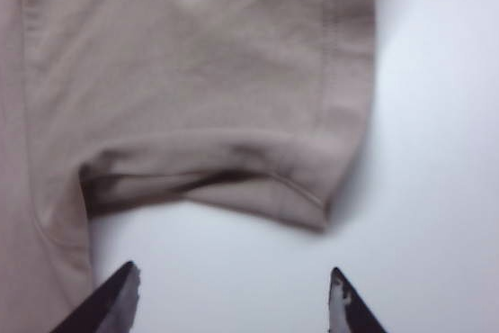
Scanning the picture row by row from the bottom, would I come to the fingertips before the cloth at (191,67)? Yes.
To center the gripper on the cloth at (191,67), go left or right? Left.
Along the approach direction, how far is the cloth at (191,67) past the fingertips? 0.149 metres.
